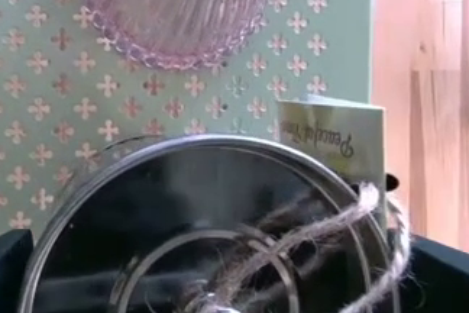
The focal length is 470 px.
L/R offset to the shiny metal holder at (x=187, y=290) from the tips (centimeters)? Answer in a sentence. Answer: It comes to 0.8 centimeters left.
